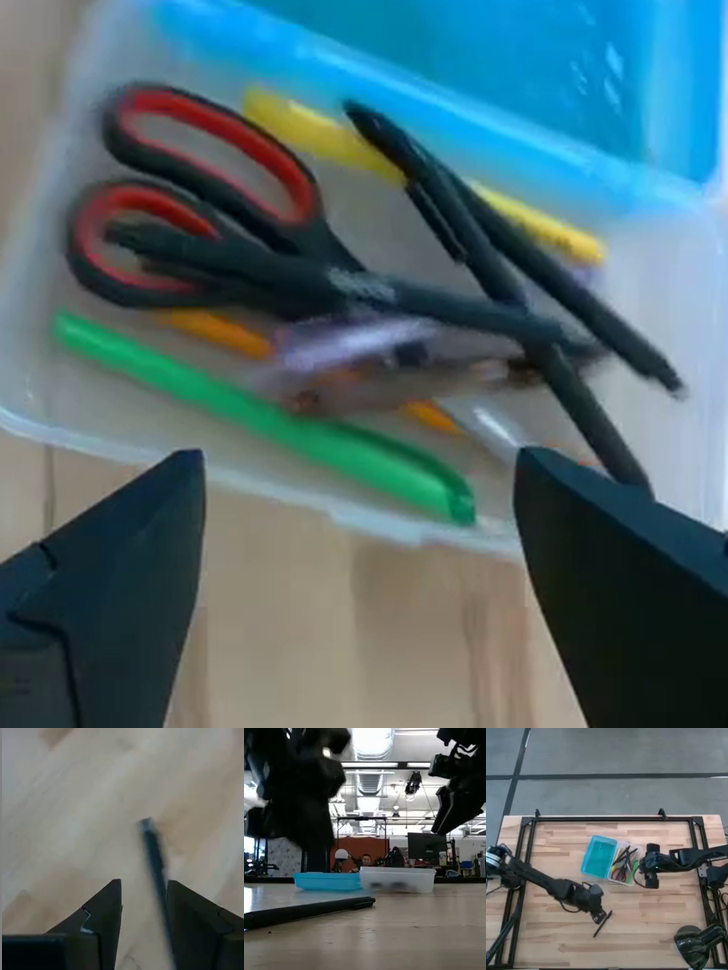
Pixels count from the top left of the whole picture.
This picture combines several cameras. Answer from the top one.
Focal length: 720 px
Which direction and how far sideways to align the fingertips with the green pen located at 267,422 (mm)? left: 23 mm
By how much should the gripper move forward to bring its tips level with the green pen located at 267,422 (mm)? 93 mm
